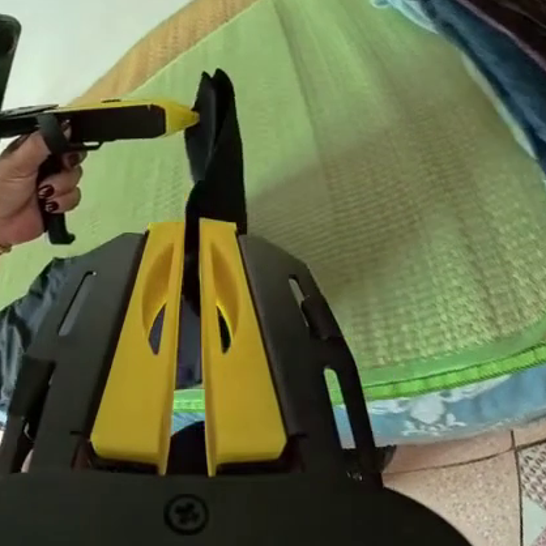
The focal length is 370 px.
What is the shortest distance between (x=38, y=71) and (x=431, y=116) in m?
1.878

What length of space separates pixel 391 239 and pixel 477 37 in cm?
29.5

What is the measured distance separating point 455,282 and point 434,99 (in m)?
0.309

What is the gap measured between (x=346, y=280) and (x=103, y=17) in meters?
1.618

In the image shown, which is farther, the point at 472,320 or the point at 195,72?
the point at 195,72

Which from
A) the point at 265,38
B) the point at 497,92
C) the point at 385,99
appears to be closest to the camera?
the point at 497,92

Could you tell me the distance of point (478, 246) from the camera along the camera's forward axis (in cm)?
44.1

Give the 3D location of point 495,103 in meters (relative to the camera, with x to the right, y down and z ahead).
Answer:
(0.340, -0.232, 0.463)

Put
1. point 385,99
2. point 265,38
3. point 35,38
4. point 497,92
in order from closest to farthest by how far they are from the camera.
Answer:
point 497,92, point 385,99, point 265,38, point 35,38

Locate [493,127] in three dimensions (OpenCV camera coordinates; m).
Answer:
(0.336, -0.200, 0.476)

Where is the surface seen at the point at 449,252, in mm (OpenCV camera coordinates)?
(232, -22, 460)

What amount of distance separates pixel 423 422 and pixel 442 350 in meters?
0.104

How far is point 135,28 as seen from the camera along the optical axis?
136.5 centimetres

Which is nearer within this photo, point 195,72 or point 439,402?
point 439,402

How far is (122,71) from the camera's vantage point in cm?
139.1

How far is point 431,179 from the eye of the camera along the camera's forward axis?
507 millimetres

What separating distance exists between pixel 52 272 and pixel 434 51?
44.16 inches

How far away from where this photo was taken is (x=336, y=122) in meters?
0.643

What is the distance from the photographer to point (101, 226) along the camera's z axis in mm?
956

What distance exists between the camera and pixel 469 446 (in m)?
1.044

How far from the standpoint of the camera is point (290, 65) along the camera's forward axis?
0.777m

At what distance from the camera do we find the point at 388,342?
1.513ft
